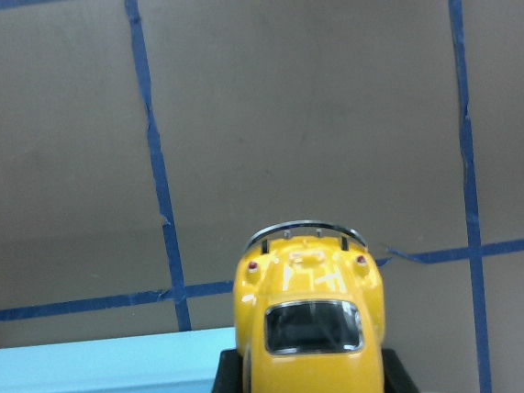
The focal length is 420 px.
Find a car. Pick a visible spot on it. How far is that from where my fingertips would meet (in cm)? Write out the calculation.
Where the fingertips would meet: at (308, 377), depth ≈ 16.0 cm
Car: at (309, 296), depth ≈ 11.9 cm
Ahead = object depth - fingertip depth = 11.9 - 16.0 = -4.1 cm
Right of the fingertips ≈ -0.2 cm
Down from the fingertips ≈ -3.8 cm
Total distance = √(ahead² + right² + down²) = √((-4.1)² + (-0.2)² + (-3.8)²) = 5.6 cm
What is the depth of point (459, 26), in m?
0.318
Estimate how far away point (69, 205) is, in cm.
33.3
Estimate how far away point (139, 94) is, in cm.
32.3
